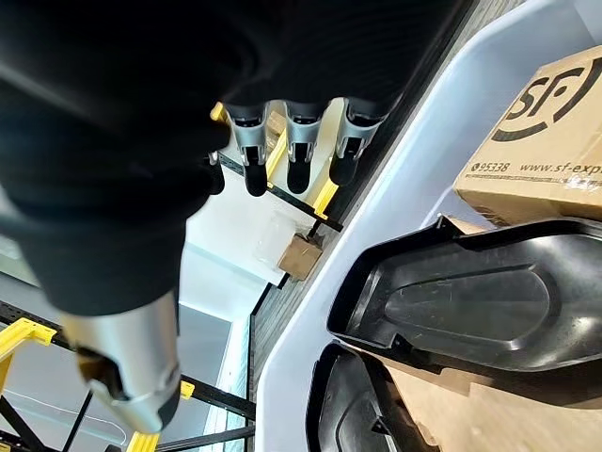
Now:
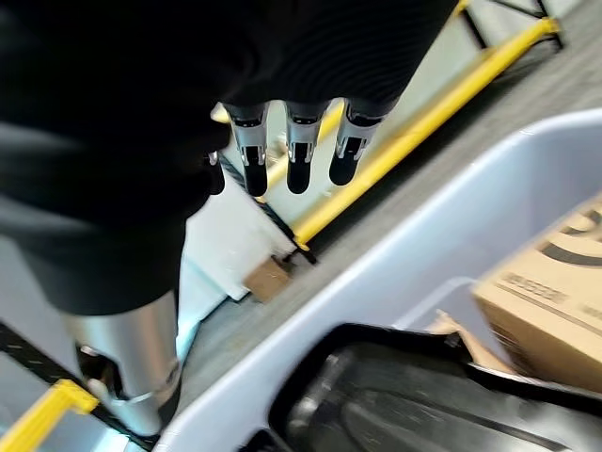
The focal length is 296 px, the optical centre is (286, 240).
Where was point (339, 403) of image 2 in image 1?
[379, 307]
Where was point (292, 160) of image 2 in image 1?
on the gripper
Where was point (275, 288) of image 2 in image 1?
[308, 263]
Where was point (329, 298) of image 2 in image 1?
[350, 235]
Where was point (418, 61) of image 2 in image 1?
on the gripper
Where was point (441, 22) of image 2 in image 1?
on the gripper
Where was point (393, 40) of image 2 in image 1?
on the gripper
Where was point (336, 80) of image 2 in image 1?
on the gripper
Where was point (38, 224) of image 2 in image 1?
on the gripper
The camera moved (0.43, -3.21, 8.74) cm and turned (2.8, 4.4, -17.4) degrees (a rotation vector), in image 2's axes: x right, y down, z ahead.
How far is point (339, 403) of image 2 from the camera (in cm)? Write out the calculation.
In image 1: (379, 307)
Lens distortion: small
Corrected for the turn = (379, 307) rotated by (-2.8, -4.4, 17.4) degrees = (330, 342)
Shift in y = 342 − 403 = -61 px
Pixels from centre = 342 − 240 = 102 px
Depth = (focal length × move down − pixels from centre × move ahead) ÷ shift = (296 × (-3.21) − 102 × 8.74) ÷ (-61) = (-950.16 − 891.48) ÷ (-61) = -1841.64 ÷ (-61) = 30.2 cm
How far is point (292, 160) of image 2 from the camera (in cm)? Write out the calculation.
In image 1: it moves with the camera, so can't triangulate
Depth ≈ 17.3 cm
